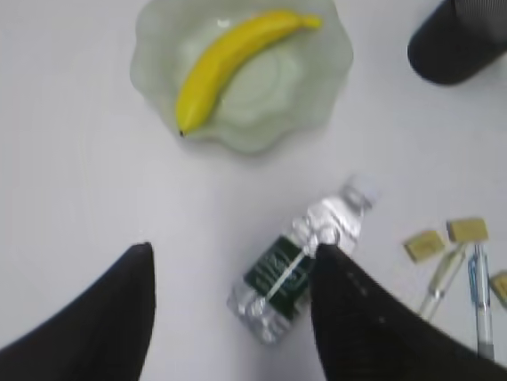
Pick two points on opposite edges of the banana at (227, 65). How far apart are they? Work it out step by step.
True size ~ 16.1 cm
Edge pixels: (176, 109), (293, 11)
Size in pixels = sqrt((293 - 176)**2 + (109 - 11)**2) = 153 px
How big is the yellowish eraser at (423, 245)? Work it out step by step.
True size ~ 3.4 cm
Edge pixels: (408, 253), (440, 238)
Size in pixels = sqrt((440 - 408)**2 + (253 - 238)**2) = 35 px
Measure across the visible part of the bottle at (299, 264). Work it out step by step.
True size ~ 18.7 cm
Edge pixels: (245, 325), (371, 186)
Size in pixels = sqrt((371 - 245)**2 + (325 - 186)**2) = 188 px
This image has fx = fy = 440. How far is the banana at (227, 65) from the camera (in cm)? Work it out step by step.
Depth = focal length * true size / size in pixels = 440 * 16.1 / 153 = 46.3 cm
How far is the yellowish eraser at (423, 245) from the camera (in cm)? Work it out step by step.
Depth = focal length * true size / size in pixels = 440 * 3.4 / 35 = 42.7 cm
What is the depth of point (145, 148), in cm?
45.9
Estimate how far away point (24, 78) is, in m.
0.479
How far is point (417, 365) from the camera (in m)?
0.066
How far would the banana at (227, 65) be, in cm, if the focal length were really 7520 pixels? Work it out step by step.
Depth = focal length * true size / size in pixels = 7520 * 16.1 / 153 = 791.3 cm
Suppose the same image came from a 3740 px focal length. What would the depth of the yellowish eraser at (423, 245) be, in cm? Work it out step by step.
Depth = focal length * true size / size in pixels = 3740 * 3.4 / 35 = 363.3 cm
